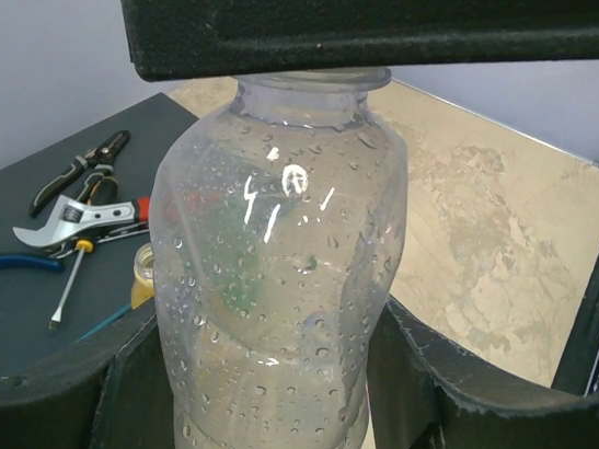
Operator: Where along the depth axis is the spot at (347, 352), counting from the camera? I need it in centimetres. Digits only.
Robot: 9.4
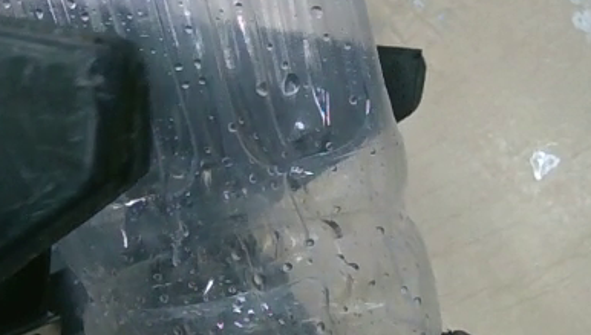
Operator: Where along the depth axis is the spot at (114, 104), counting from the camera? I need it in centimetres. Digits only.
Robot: 5.6
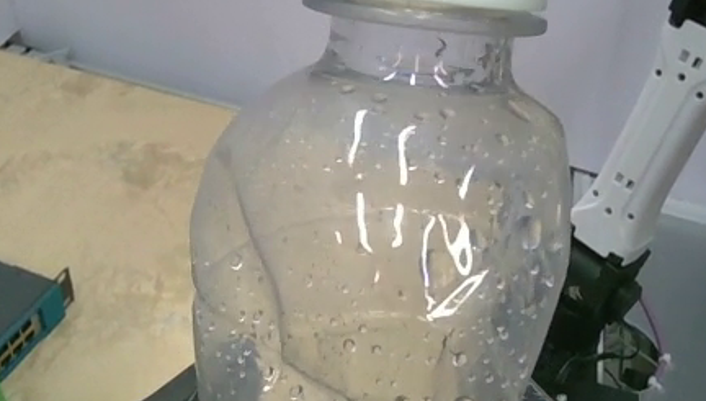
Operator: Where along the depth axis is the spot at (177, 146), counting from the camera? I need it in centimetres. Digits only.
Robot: 85.8
